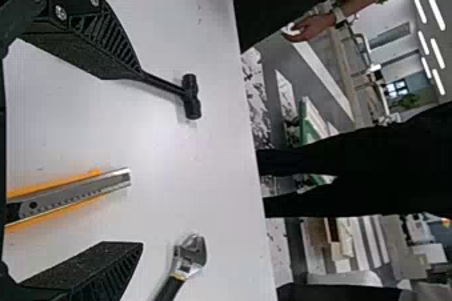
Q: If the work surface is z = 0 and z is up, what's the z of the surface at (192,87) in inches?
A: Roughly 0.7 inches
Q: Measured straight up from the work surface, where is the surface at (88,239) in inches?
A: Roughly 0.0 inches
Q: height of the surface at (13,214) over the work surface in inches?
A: Roughly 0.7 inches
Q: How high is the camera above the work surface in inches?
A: Roughly 11.0 inches
